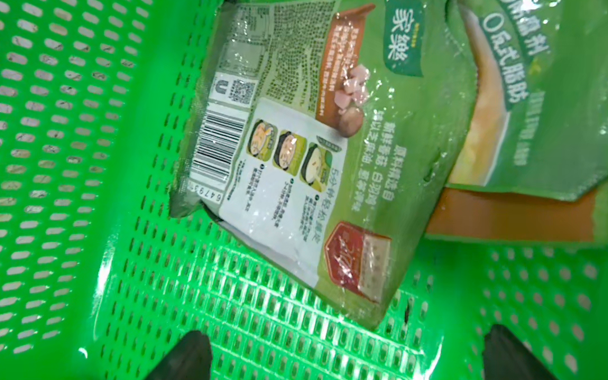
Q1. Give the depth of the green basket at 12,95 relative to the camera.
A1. Roughly 18.1 centimeters from the viewpoint.

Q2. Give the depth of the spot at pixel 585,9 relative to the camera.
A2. Roughly 9.0 centimeters from the viewpoint.

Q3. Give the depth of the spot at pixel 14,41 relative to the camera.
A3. Roughly 17.4 centimeters from the viewpoint.

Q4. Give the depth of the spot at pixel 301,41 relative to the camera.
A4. Roughly 16.5 centimeters from the viewpoint.

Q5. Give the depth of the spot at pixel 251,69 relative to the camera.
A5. Roughly 19.2 centimeters from the viewpoint.

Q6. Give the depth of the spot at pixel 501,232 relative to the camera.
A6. Roughly 10.8 centimeters from the viewpoint.

